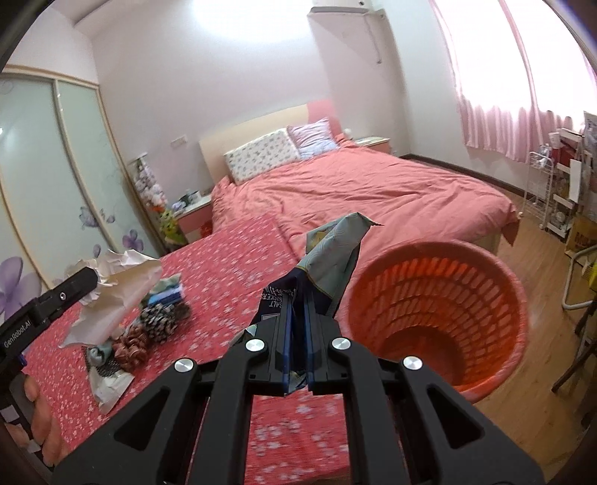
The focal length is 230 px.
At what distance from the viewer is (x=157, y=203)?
77.30 inches

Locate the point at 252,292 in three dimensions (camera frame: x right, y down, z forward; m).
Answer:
(-0.071, 0.075, 0.340)

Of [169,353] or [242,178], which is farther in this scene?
[242,178]

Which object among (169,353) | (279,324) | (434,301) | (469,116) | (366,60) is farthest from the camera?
(366,60)

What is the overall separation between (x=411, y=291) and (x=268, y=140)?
6.676ft

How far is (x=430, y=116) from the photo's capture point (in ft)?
6.956

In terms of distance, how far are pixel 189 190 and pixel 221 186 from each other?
52.6 centimetres

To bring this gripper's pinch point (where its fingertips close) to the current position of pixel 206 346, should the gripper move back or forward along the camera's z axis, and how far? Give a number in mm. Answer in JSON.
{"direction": "forward", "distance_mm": 136}

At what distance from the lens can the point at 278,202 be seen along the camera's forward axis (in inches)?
53.95

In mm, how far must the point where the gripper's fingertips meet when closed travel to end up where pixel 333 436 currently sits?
133

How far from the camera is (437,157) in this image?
2329mm

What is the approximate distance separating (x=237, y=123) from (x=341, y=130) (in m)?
1.115

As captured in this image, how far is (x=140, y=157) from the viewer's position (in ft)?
5.731

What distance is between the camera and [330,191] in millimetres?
1295

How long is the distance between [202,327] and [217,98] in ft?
7.630

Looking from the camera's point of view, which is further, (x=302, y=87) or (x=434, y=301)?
(x=302, y=87)

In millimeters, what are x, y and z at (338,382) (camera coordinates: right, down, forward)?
(13, 45, 63)

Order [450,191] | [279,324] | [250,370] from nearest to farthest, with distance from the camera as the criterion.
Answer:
[250,370], [279,324], [450,191]

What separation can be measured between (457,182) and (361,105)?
1.916 meters

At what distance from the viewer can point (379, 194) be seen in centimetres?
109.0

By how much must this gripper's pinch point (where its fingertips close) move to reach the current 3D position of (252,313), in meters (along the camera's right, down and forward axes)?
(-0.064, 0.060, 0.171)

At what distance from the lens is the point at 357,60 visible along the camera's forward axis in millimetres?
2029

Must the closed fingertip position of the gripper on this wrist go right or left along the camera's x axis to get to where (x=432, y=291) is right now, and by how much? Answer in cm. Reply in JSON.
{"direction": "right", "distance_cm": 24.2}

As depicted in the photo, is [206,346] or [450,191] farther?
[450,191]

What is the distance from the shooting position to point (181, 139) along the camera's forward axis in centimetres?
194.1

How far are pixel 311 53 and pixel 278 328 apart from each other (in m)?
2.782

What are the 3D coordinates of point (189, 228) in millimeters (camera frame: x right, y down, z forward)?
(-1044, -144, 2025)
